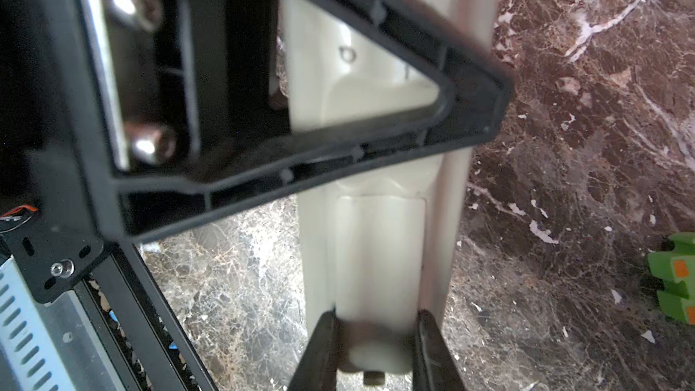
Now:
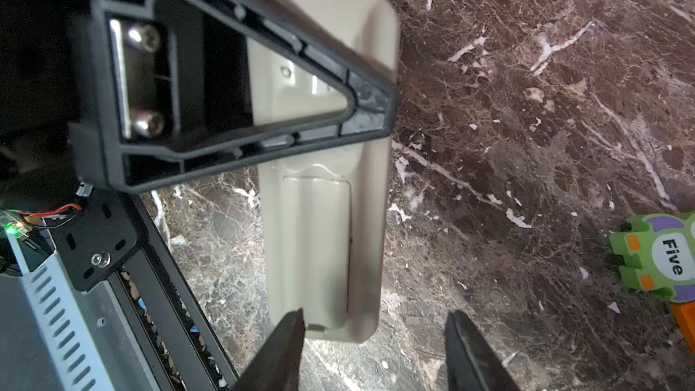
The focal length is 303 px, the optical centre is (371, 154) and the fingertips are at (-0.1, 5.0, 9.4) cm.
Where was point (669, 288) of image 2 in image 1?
out of view
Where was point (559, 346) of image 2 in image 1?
[584, 378]
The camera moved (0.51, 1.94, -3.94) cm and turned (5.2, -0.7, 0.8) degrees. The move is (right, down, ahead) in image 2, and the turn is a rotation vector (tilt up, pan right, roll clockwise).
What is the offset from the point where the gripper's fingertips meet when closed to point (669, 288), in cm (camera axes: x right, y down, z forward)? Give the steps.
Same point in image 1: out of view, so can't triangulate
Depth by eye ≈ 20.3 cm
Right of the camera ≈ 20.1 cm
Down from the camera ≈ 8.4 cm
Offset = (right, down, depth) - fingertips = (20.1, 8.4, 20.3) - (-0.1, 5.0, 9.4) = (20.2, 3.4, 10.9) cm
Between the fingers? no
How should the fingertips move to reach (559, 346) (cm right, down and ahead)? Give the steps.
Same point in image 1: (584, 378)
Lens distortion: small
Corrected for the turn = (584, 378) rotated by (-5.2, 0.7, -0.8) degrees = (610, 423)
Shift in y = 423 - 346 = 77 px
Pixels from centre = 423 - 154 = 269 px
Depth = (focal length · move down - pixels from centre · move ahead) / shift = (303 · 1.94 - 269 · (-3.94)) / 77 = (587.82 - (-1059.86)) / 77 = 1647.68 / 77 = 21.4 cm
Right of the camera ≈ 13.3 cm
Down from the camera ≈ 12.7 cm
Offset = (right, down, depth) - fingertips = (13.3, 12.7, 21.4) - (-0.1, 5.0, 9.4) = (13.4, 7.7, 12.0) cm
Between the fingers? no
